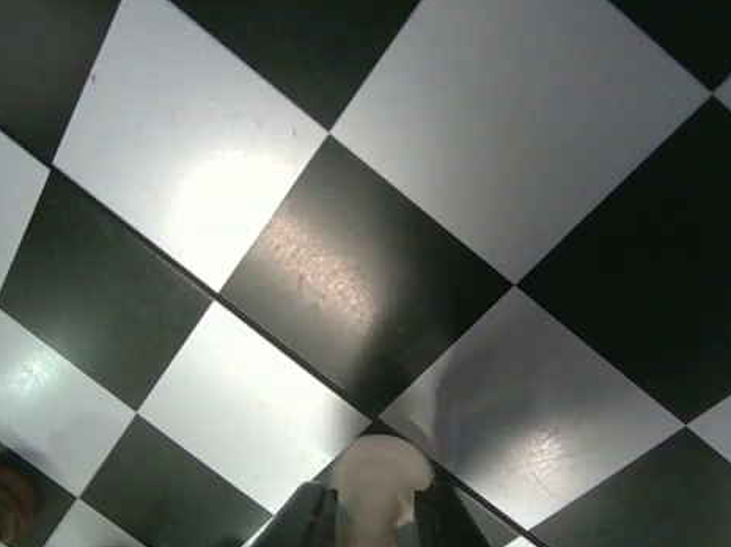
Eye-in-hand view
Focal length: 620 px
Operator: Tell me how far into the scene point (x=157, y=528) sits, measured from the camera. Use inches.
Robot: 4.8
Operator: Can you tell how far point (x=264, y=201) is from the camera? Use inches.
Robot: 3.4
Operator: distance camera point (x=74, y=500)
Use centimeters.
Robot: 12.6
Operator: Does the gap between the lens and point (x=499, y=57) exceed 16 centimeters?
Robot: No.
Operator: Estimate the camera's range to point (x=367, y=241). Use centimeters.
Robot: 8.5
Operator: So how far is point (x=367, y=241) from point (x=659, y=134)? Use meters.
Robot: 0.038
